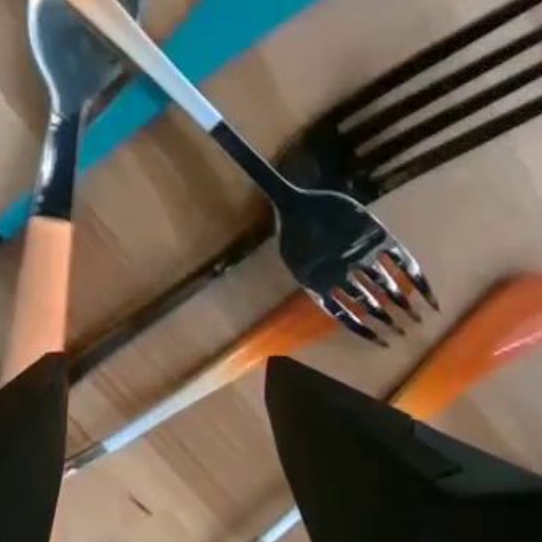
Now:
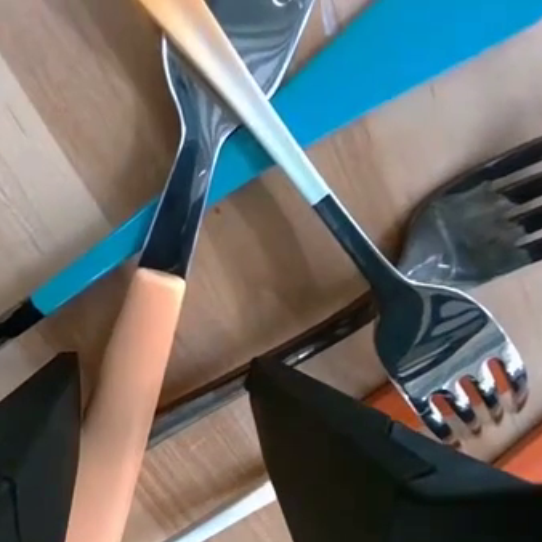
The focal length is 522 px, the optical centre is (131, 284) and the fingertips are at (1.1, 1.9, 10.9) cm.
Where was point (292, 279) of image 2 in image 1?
[213, 196]
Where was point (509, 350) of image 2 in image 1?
[400, 249]
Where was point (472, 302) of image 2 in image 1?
[358, 206]
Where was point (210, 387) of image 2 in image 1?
[160, 300]
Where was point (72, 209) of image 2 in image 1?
[20, 148]
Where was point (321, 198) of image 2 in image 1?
[214, 125]
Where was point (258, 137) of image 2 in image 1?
[154, 73]
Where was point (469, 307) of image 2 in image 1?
[355, 211]
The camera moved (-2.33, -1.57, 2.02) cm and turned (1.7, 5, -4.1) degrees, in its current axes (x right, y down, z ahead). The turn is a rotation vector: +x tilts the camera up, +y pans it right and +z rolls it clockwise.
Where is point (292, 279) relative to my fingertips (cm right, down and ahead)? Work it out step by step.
Match in image 1: (213, 196)
Lens distortion: small
Corrected for the turn = (213, 196) rotated by (-1.7, -5, 4.1) degrees = (172, 217)
Shift in x = 172 - 292 = -120 px
Pixels from centre = 172 - 131 = 41 px
Depth = (focal length * move right - pixels from centre * move ahead) / shift = (522 * (-2.33) - 41 * 2.02) / (-120) = (-1216.26 - 82.82) / (-120) = -1299.08 / (-120) = 10.8 cm
Right of the camera = (x - centre x) * depth / focal length = (292 - 131) * 10.8 / 522 = 3.3 cm
Down from the camera = (y - centre y) * depth / focal length = (279 - 284) * 10.8 / 522 = -0.1 cm
Offset = (right, down, depth) - fingertips = (3.3, -0.1, 10.8) - (1.1, 1.9, 10.9) = (2.2, -2.0, -0.1) cm
Between the fingers? no
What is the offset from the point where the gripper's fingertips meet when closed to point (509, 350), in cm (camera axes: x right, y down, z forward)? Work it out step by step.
Match in image 1: (400, 249)
Lens distortion: small
Corrected for the turn = (400, 249) rotated by (-1.7, -5, 4.1) degrees = (346, 283)
Shift in x = 346 - 509 = -163 px
Pixels from centre = 346 - 131 = 215 px
Depth = (focal length * move right - pixels from centre * move ahead) / shift = (522 * (-2.33) - 215 * 2.02) / (-163) = (-1216.26 - 434.3) / (-163) = -1650.56 / (-163) = 10.1 cm
Right of the camera = (x - centre x) * depth / focal length = (509 - 131) * 10.1 / 522 = 7.3 cm
Down from the camera = (y - centre y) * depth / focal length = (350 - 284) * 10.1 / 522 = 1.3 cm
Offset = (right, down, depth) - fingertips = (7.3, 1.3, 10.1) - (1.1, 1.9, 10.9) = (6.2, -0.6, -0.8) cm
Between the fingers? no
